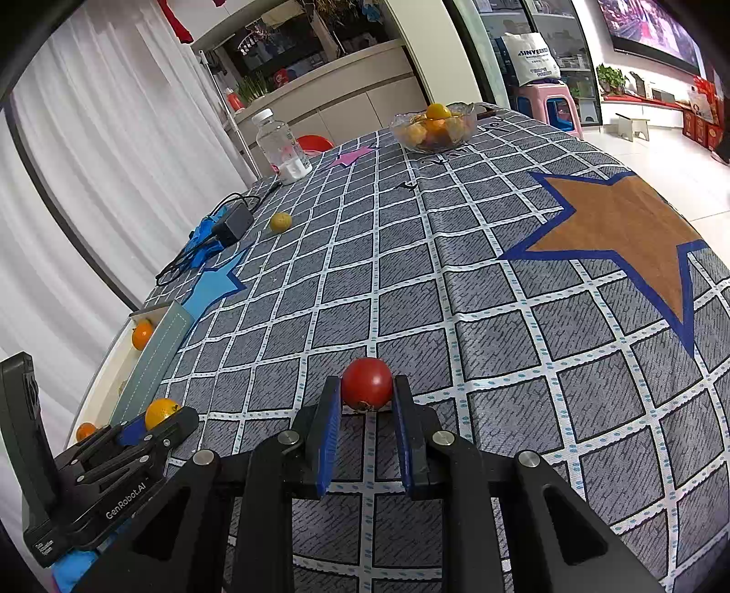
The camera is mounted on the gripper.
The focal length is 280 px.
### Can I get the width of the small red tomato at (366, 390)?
Approximately 2.1cm.

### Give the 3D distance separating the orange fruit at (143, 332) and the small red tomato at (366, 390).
33.3cm

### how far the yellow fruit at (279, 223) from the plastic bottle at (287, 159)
~23.7cm

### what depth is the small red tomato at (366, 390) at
The camera is 10.8cm from the small red tomato at (366, 390).

